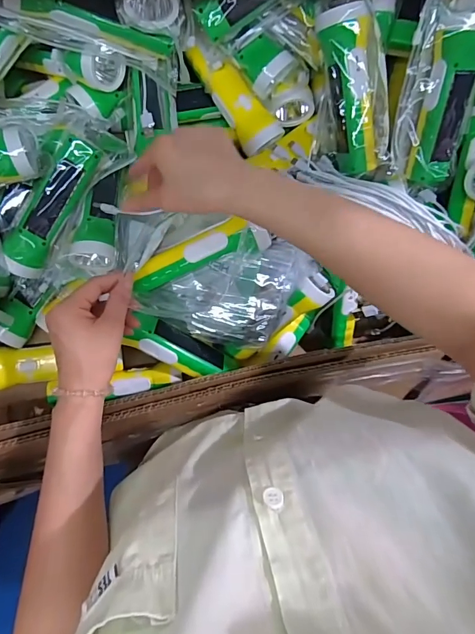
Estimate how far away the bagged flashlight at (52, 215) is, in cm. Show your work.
Edge pixels: (86, 140), (11, 274)
True span ≈ 17.4 cm
Span in pixels = √((86 - 11)² + (274 - 140)²) = 154 px
Focal length ≈ 400 px
Distance from the camera = focal length × true span / span in pixels = 400 × 17.4 / 154 = 45.2 cm
